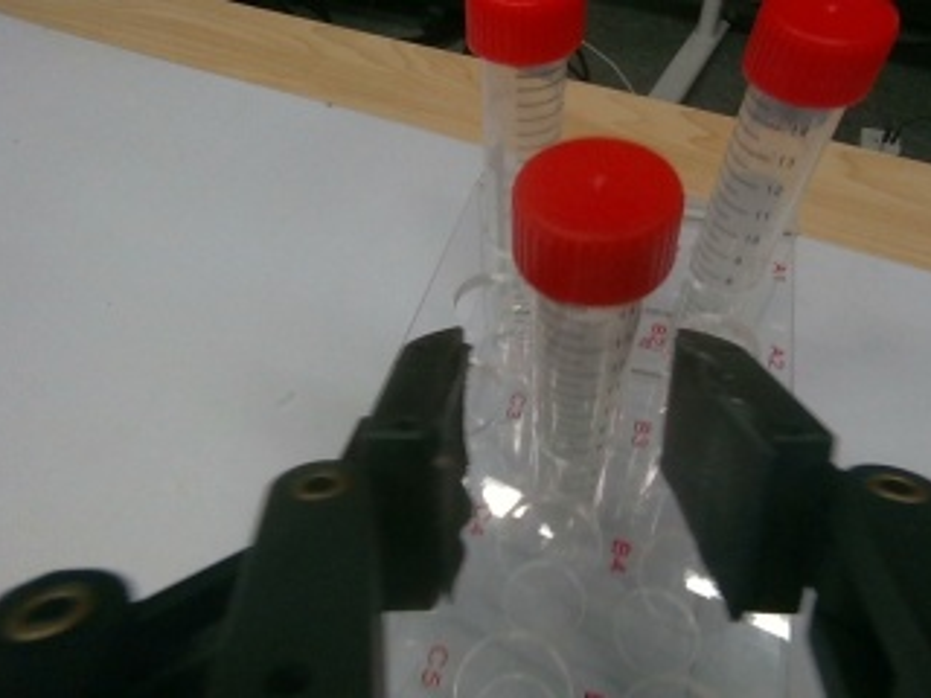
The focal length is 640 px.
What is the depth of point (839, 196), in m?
0.286
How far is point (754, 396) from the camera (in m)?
0.081
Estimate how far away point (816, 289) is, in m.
0.229
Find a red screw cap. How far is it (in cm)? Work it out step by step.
Position in the image: (525, 33)
Edges: (466, 33), (583, 33)
Size in pixels = 583 - 466 = 117 px
Real size ≈ 2.0 cm
Depth = focal length × real size / size in pixels = 640 × 2.0 / 117 = 10.9 cm
